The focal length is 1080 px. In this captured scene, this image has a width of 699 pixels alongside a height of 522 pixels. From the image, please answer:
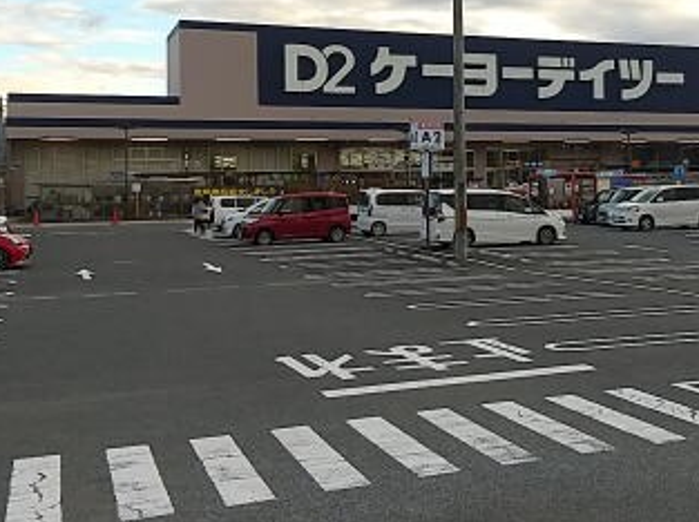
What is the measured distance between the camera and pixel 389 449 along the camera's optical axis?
8.42 metres

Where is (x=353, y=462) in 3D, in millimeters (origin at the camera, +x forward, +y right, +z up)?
(8042, 48, -1452)

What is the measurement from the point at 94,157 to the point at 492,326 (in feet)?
177

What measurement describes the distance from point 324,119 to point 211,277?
42248 mm

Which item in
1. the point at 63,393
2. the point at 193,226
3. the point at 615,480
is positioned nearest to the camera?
the point at 615,480

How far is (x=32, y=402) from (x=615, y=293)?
11544 mm

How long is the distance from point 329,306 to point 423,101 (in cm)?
5158

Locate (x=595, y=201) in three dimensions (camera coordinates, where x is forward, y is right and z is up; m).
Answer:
(46.24, 10.72, 2.54)

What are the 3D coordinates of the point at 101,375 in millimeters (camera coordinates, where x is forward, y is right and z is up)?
(12326, -2655, -1220)

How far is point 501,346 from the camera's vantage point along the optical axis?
13.5m

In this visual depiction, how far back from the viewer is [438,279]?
2322 cm

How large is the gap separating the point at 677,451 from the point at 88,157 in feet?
201

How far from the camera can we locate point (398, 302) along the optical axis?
19139 mm

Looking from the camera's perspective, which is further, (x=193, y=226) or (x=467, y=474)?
(x=193, y=226)

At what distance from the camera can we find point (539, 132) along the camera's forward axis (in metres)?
68.8

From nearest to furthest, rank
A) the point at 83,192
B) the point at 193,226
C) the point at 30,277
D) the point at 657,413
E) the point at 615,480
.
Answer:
the point at 615,480 → the point at 657,413 → the point at 30,277 → the point at 193,226 → the point at 83,192

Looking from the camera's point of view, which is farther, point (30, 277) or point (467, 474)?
point (30, 277)

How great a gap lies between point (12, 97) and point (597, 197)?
1312 inches

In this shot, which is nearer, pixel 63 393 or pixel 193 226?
pixel 63 393

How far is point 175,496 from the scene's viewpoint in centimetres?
737

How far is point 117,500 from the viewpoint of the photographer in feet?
24.0

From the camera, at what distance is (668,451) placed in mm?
7969

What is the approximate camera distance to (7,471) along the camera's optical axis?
827 centimetres
